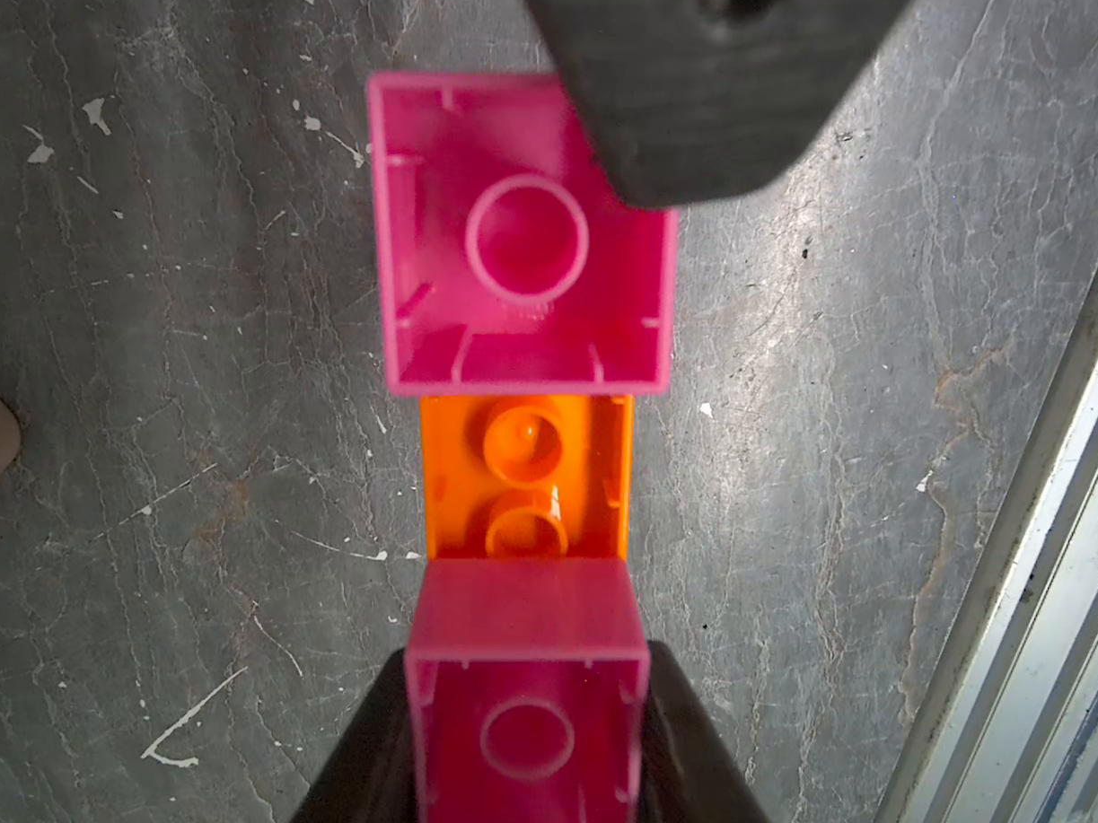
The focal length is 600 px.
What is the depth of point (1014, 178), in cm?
20.4
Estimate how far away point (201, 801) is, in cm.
27.3
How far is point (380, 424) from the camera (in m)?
0.226
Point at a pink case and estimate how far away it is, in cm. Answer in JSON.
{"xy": [526, 656], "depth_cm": 7.8}
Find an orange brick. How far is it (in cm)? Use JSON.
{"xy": [526, 462], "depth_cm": 9.0}
